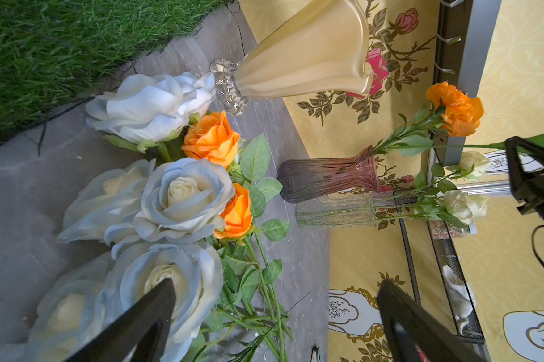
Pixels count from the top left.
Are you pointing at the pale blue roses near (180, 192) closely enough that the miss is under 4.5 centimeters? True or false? false
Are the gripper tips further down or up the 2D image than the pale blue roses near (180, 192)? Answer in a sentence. The gripper tips are further down in the 2D image.
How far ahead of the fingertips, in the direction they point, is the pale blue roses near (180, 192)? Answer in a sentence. The forward distance from the fingertips along the tool axis to the pale blue roses near (180, 192) is 0.08 meters.
